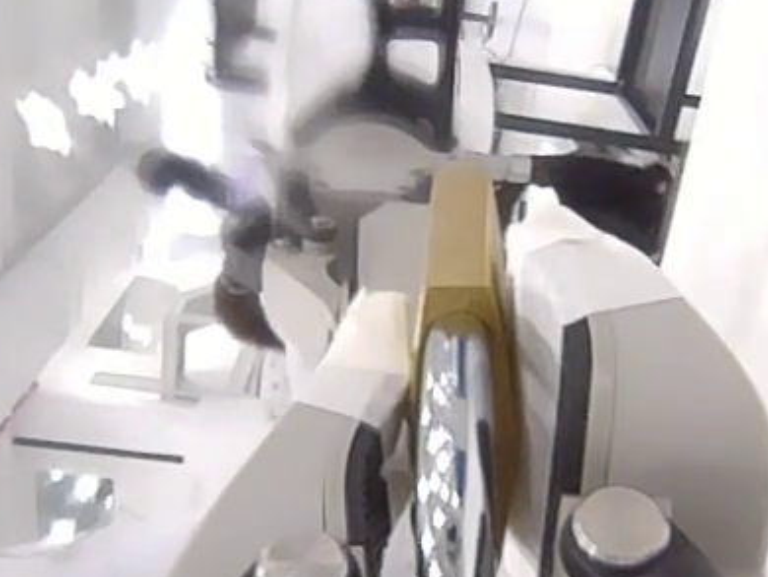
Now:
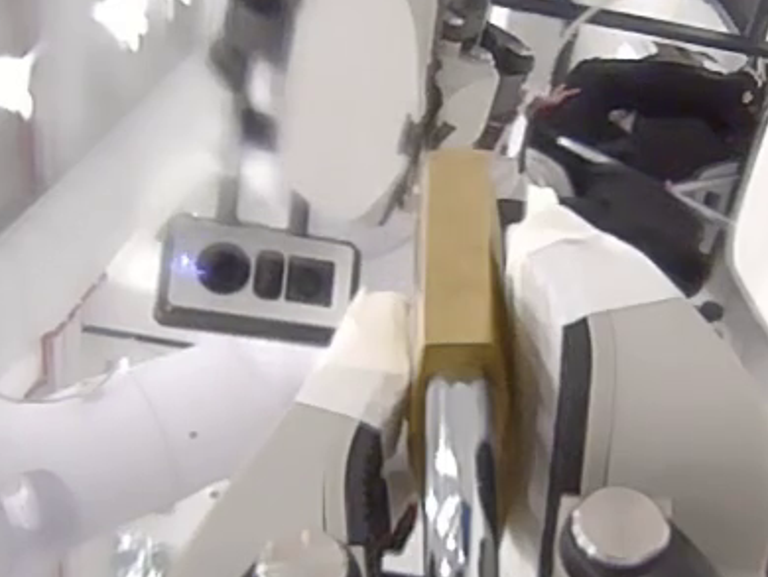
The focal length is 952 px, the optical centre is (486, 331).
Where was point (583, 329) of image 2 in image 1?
moved
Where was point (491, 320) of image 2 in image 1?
moved
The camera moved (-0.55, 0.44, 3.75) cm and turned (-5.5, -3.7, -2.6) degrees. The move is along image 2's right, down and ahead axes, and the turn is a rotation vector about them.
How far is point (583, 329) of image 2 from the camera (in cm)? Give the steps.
Same point in image 1: it moved, so can't triangulate
Depth by eye ≈ 10.0 cm
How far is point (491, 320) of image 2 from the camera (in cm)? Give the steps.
Same point in image 1: it moved, so can't triangulate
Depth by eye ≈ 11.1 cm
